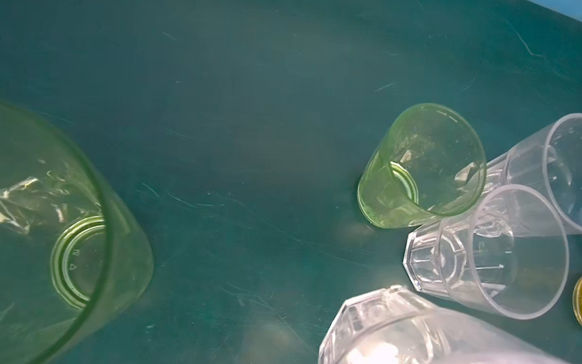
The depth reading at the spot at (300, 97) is 283 millimeters.
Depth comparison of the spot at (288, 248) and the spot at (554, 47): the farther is the spot at (554, 47).
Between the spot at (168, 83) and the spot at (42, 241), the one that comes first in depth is the spot at (42, 241).
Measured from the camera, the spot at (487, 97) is 330 millimeters away.
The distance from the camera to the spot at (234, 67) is 276 millimeters.
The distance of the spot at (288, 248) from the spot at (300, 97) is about 120 millimeters.
